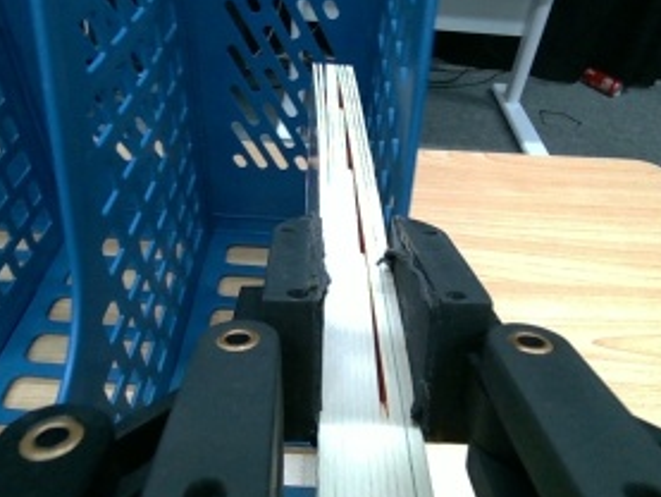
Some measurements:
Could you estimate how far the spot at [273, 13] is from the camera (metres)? 0.22 m
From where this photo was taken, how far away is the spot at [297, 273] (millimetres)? 85 mm
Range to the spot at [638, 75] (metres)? 1.84 m
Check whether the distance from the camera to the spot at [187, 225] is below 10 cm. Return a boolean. False
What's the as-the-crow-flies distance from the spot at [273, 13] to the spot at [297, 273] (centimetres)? 17 cm
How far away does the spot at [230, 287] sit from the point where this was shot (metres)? 0.27 m
